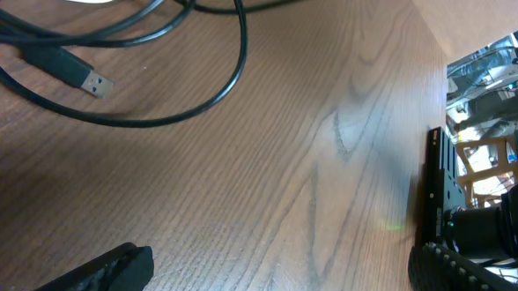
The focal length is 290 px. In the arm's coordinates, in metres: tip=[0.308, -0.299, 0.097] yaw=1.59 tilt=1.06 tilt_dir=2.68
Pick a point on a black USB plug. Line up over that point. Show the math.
Black USB plug: at (53, 60)
Where the gripper would land: (168, 271)
Error right in the image: about -0.084 m
Error up in the image: about 0.104 m
Image right, in the arm's axes = (cos(yaw), sin(yaw)) = (cos(1.59), sin(1.59)) = (-0.019, 1.000)
Image up, in the arm's axes = (-sin(yaw), cos(yaw)) = (-1.000, -0.019)
Move = error right * image right + error up * image up = -0.084 * (-0.019, 1.000) + 0.104 * (-1.000, -0.019) = (-0.102, -0.086) m
Target = tip + move = (0.308, -0.299) + (-0.102, -0.086) = (0.206, -0.385) m
Distance to move = sqrt((-0.102)^2 + (-0.086)^2) = 0.133 m
Lined up before the move (within 0.02 m)? 0.133 >= 0.02, so no
